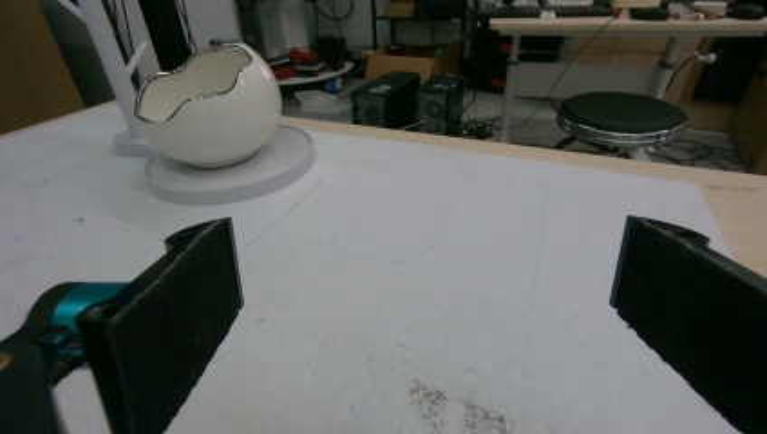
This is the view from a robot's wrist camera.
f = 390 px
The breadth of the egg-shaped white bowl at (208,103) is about 12.4 centimeters.
